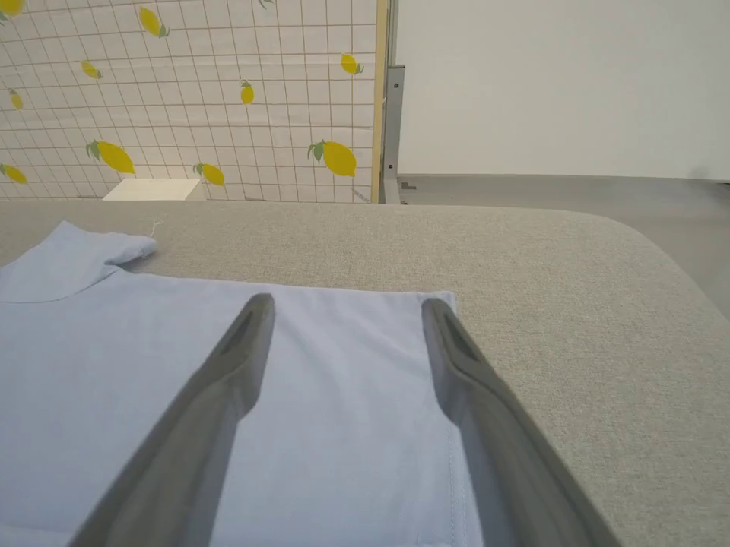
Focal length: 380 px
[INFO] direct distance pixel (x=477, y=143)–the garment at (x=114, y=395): 105cm
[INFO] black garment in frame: no
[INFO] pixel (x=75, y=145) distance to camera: 89cm
